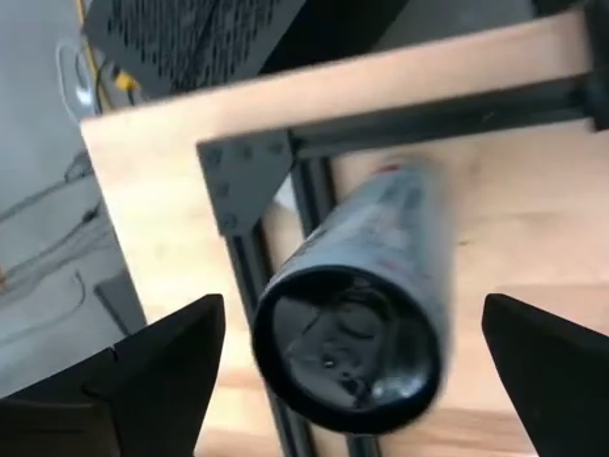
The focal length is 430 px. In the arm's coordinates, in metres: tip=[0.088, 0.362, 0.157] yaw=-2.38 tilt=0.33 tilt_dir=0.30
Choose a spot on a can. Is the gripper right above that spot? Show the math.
Can: at (350, 343)
Spot straight below the gripper: (355, 312)
Offset right in the picture ~ -0.002 m
Offset up in the picture ~ -0.009 m
Picture right, in the arm's axes = (cos(yaw), sin(yaw)) = (cos(-2.38), sin(-2.38)) = (-0.724, -0.690)
Picture up, in the arm's axes = (-sin(yaw), cos(yaw)) = (0.690, -0.724)
Move = offset right * picture right + offset up * picture up = -0.002 * (-0.724, -0.690) + (-0.009) * (0.690, -0.724) = (-0.005, 0.008) m
New position = tip + move = (0.088, 0.362) + (-0.005, 0.008) = (0.083, 0.370) m
Distance to move = sqrt((-0.005)**2 + 0.008**2) = 0.009 m
Lined up (within 0.02 m)? 0.009 < 0.02, so yes
